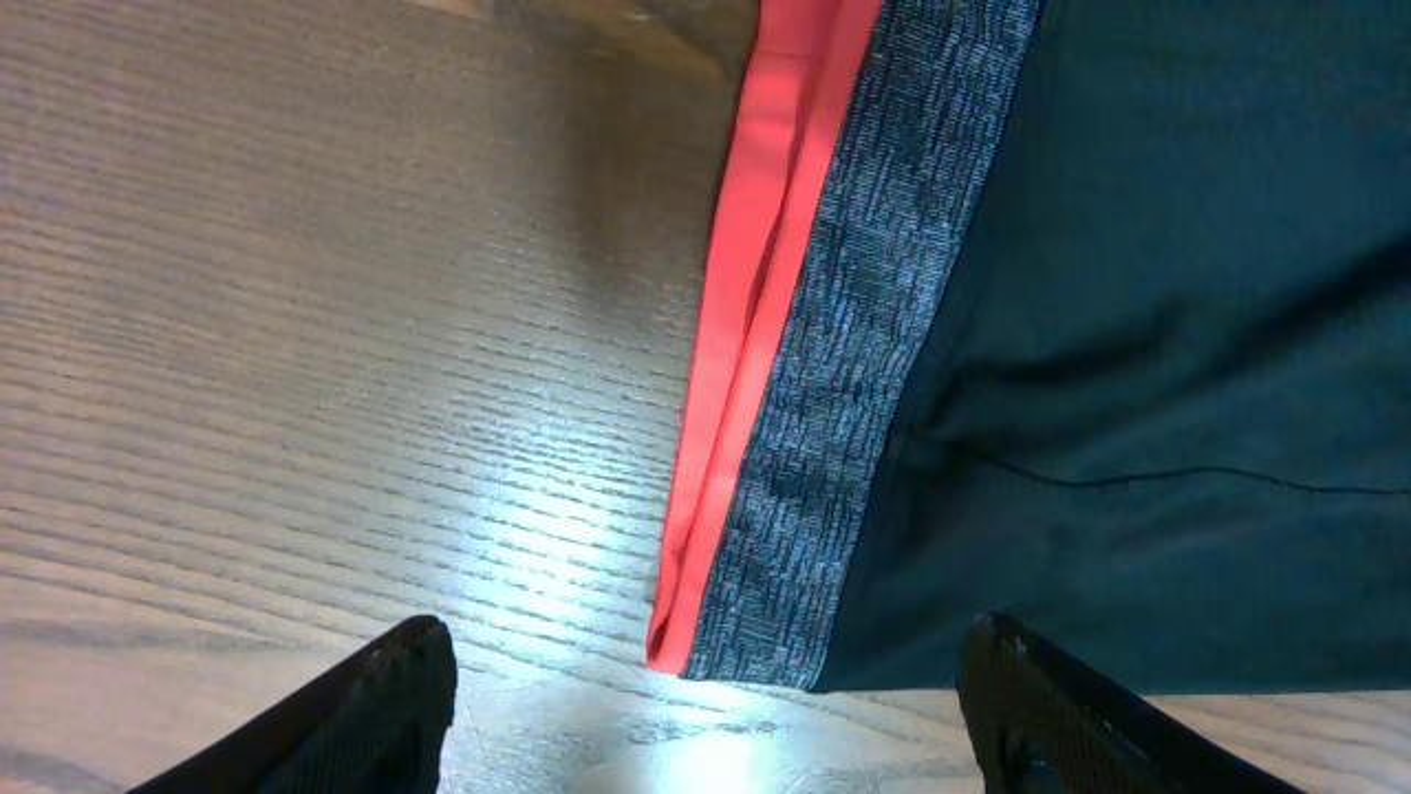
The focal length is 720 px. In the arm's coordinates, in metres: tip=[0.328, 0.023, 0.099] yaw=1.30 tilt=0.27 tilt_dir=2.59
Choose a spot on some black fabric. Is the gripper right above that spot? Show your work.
Black fabric: at (1143, 481)
Spot straight below the gripper: (679, 446)
Offset right in the image ~ 0.141 m
Offset up in the image ~ -0.014 m
Image right, in the arm's axes = (cos(yaw), sin(yaw)) = (cos(1.30), sin(1.30)) = (0.267, 0.964)
Image up, in the arm's axes = (-sin(yaw), cos(yaw)) = (-0.964, 0.267)
Move = offset right * image right + offset up * image up = 0.141 * (0.267, 0.964) + (-0.014) * (-0.964, 0.267) = (0.051, 0.132) m
Target = tip + move = (0.328, 0.023) + (0.051, 0.132) = (0.379, 0.155) m
Distance to move = sqrt(0.051**2 + 0.132**2) = 0.142 m
Lined up (within 0.02 m)? 0.142 >= 0.02, so no
